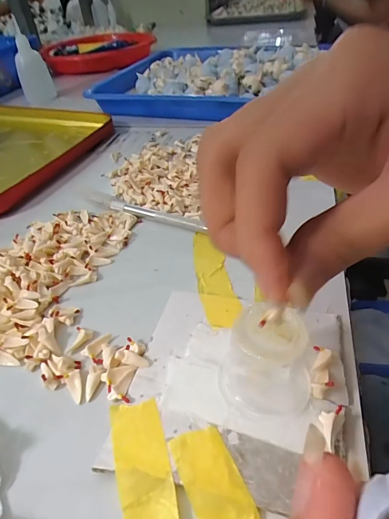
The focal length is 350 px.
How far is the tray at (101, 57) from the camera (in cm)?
64.9
